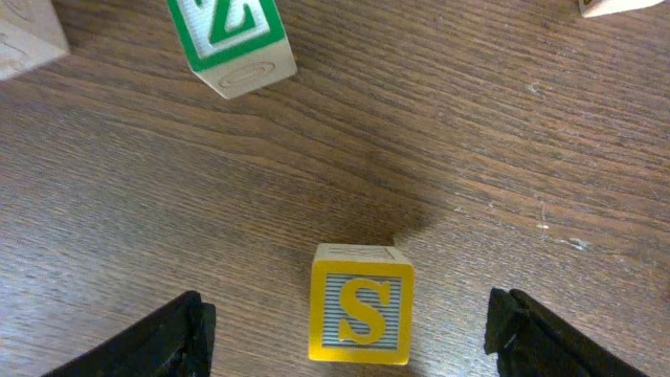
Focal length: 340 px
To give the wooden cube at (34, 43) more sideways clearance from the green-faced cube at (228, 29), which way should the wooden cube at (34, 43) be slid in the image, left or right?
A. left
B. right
A.
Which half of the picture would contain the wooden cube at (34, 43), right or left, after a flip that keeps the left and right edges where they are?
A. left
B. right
A.
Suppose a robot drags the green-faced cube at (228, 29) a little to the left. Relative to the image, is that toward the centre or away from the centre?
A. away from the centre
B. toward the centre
A.
